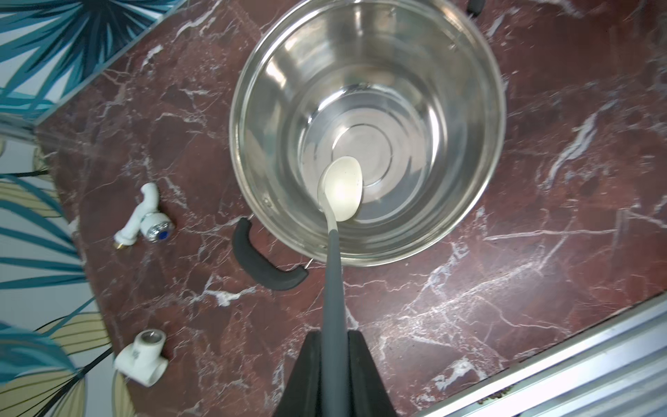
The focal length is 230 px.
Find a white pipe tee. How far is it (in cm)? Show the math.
Position in the image: (143, 358)
Edges: (132, 343), (163, 372)
Apparent span = √((163 − 132)² + (372 − 343)²) = 42 px
True span ≈ 6.4 cm
Distance = focal length × true span / apparent span = 230 × 6.4 / 42 = 35.0 cm
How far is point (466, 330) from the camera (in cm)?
30.2
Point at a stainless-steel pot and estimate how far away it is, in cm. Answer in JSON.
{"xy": [451, 108], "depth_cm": 26.1}
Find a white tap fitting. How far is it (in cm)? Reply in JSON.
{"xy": [143, 216], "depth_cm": 36.2}
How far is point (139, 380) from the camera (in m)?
0.343
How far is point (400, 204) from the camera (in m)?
0.322
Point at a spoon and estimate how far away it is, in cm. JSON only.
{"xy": [332, 260], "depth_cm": 13.3}
